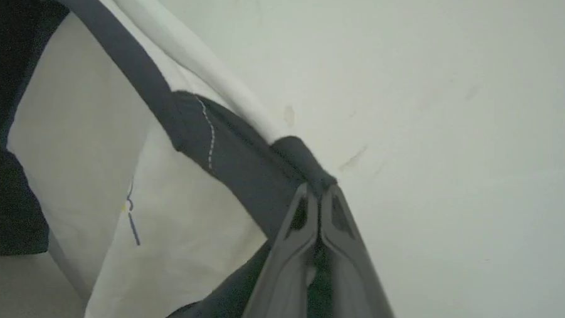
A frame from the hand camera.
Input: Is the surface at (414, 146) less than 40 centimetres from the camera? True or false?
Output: true
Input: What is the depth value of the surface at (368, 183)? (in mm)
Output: I'd say 215 millimetres.
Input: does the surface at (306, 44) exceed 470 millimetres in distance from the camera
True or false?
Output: false
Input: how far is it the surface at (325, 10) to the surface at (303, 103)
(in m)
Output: The distance is about 0.065 metres.
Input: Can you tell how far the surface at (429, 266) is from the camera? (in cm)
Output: About 20.5 centimetres.
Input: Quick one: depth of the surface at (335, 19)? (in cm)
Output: Roughly 20.3 centimetres.
